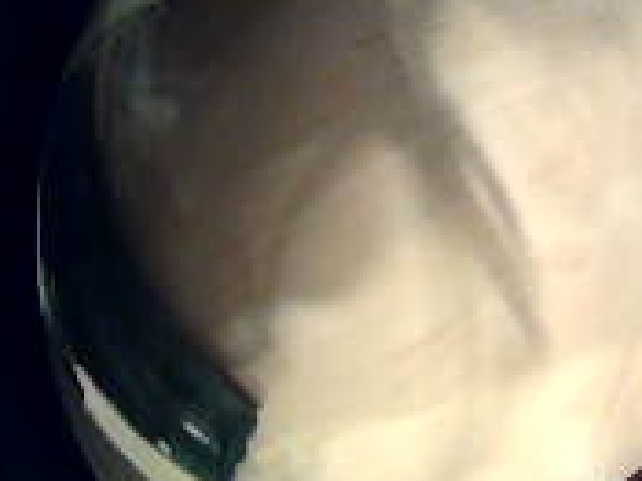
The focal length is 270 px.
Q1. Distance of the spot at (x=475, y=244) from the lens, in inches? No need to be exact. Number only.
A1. 2

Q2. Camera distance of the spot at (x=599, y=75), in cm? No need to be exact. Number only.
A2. 3

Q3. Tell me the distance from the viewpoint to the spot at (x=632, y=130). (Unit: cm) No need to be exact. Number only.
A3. 3

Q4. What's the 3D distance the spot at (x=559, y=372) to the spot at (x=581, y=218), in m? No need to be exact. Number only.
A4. 0.05

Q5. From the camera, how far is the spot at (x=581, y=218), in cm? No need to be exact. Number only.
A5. 4

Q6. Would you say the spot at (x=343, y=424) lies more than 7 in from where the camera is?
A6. No.

